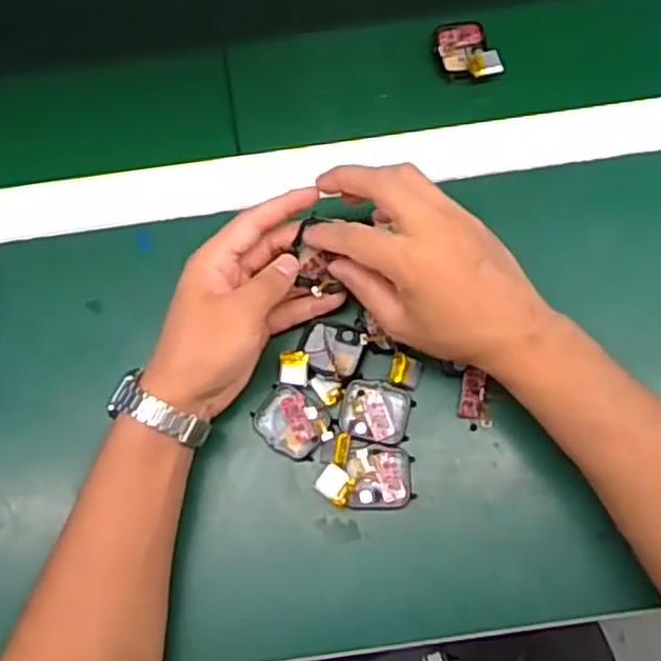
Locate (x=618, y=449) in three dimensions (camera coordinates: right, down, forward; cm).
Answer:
(15.5, 6.4, 38.2)

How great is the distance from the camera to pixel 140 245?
49.8cm

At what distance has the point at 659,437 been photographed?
37.9 centimetres

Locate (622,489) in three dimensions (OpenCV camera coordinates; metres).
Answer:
(0.158, 0.086, 0.384)

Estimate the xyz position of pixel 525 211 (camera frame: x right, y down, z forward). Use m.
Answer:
(0.132, -0.081, 0.482)

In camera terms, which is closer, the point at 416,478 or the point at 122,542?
the point at 122,542

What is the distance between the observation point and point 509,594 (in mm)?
429

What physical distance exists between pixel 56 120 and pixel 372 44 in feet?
1.267

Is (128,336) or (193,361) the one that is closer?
(193,361)

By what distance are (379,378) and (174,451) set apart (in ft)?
0.452

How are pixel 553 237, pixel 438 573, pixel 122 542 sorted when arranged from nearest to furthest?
pixel 122 542 → pixel 438 573 → pixel 553 237

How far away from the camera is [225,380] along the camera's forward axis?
0.412m

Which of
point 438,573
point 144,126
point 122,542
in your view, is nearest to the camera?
point 122,542

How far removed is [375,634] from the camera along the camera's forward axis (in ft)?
1.390

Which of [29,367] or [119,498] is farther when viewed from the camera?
[29,367]

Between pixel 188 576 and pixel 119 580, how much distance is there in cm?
5.6

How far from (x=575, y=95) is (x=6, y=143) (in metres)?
0.537

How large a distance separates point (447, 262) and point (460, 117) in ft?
0.584

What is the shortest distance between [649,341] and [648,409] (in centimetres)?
10.0

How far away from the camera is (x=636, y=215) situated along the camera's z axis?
19.21 inches

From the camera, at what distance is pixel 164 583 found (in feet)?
1.359

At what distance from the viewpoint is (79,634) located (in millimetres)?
380

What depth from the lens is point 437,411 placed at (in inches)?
17.99
